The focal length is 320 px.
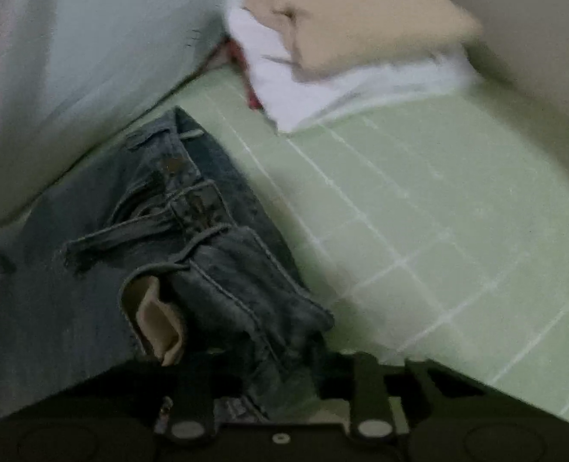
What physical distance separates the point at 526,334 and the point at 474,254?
0.064 m

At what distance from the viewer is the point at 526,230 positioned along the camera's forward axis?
180 millimetres

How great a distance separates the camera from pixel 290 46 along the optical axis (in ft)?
0.956

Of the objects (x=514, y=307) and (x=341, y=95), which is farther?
(x=341, y=95)

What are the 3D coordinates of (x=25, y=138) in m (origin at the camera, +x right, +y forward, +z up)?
(-0.391, 0.352, 0.152)

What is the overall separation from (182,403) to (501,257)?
0.663ft

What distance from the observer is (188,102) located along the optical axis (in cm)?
45.5

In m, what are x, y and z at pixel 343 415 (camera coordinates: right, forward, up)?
(0.028, 0.131, -0.087)

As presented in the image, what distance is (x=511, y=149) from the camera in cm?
23.5

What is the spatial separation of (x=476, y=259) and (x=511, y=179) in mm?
95

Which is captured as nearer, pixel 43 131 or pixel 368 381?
pixel 368 381

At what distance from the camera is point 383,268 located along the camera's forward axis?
0.193m

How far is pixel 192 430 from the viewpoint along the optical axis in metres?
0.051

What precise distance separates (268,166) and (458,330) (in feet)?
0.687

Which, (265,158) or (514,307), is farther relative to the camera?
(265,158)

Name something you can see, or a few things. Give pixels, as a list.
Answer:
- jeans (208, 270)

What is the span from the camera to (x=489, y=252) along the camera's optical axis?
179 mm

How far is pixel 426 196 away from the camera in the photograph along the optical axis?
0.729 ft
